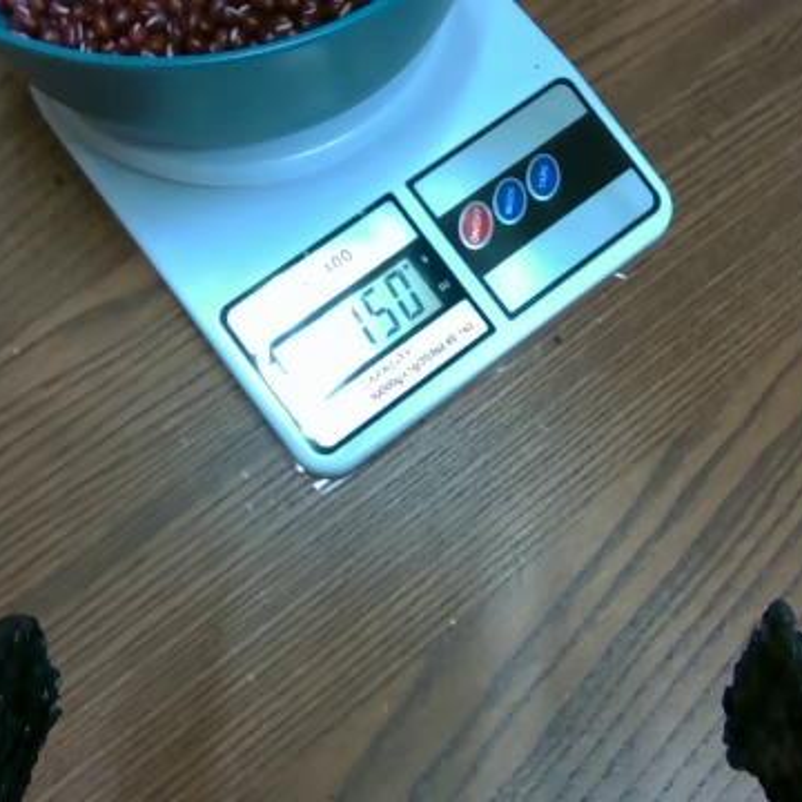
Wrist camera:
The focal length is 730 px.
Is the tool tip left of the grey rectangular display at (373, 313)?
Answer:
No.
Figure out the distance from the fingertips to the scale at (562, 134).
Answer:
19.7 centimetres.
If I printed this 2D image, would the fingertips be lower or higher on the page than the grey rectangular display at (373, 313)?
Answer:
Lower.
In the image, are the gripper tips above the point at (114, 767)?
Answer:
Yes.
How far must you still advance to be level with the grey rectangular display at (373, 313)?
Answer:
14.5 centimetres.
